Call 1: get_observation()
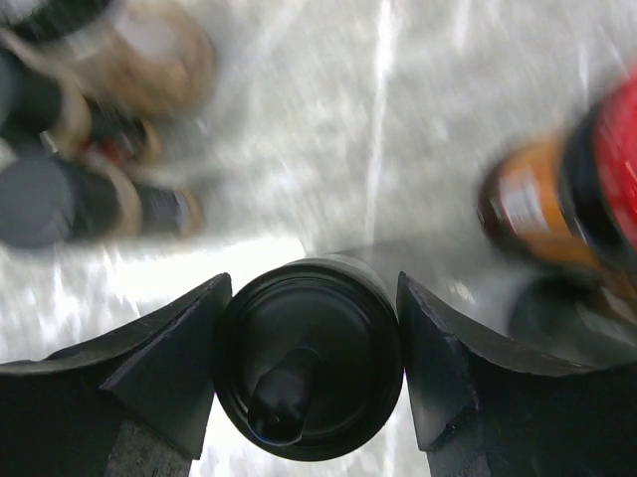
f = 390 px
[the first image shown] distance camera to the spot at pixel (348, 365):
11.6 cm
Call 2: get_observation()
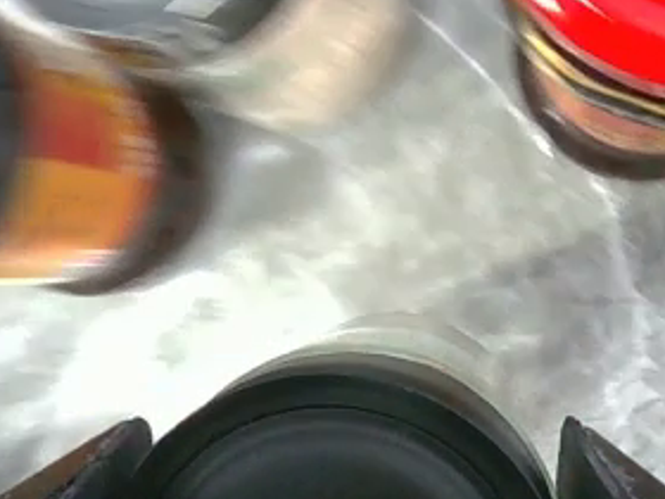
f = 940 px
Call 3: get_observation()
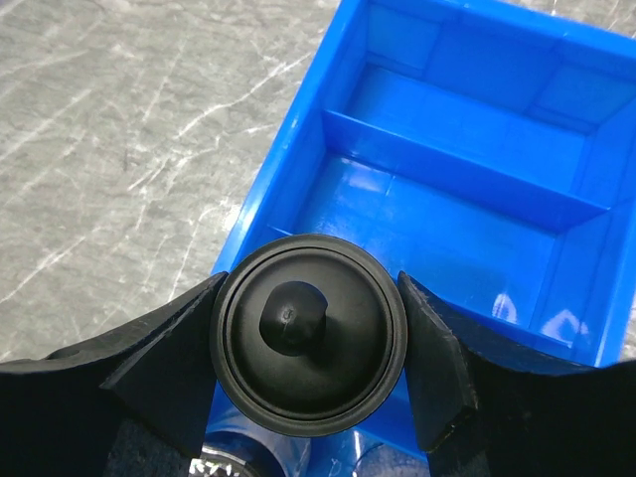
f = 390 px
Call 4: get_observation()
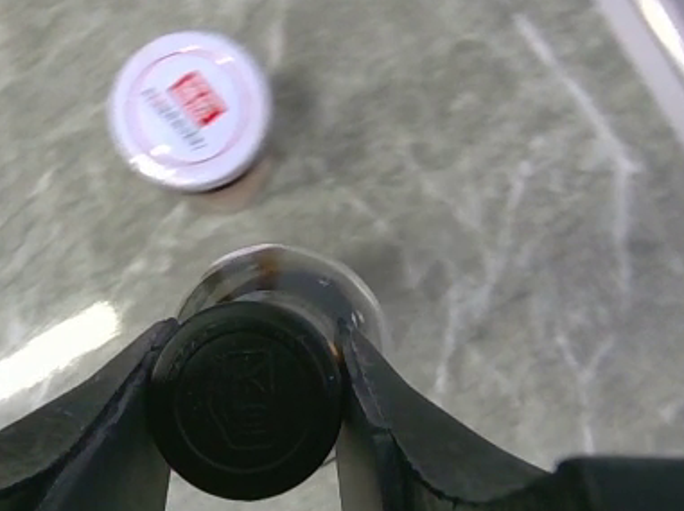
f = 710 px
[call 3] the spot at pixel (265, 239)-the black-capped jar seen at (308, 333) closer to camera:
the black-capped jar seen at (308, 333)
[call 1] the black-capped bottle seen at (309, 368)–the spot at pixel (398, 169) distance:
15.3 cm
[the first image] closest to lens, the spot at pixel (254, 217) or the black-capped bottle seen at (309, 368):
the black-capped bottle seen at (309, 368)
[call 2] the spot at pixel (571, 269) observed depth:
24.9 cm
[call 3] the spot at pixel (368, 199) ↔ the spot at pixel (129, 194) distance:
18.9 cm
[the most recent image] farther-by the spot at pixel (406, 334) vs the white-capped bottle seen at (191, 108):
9.6 cm
